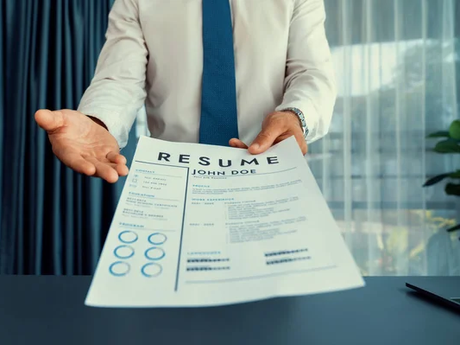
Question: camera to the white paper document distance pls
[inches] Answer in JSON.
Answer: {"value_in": 20.9}

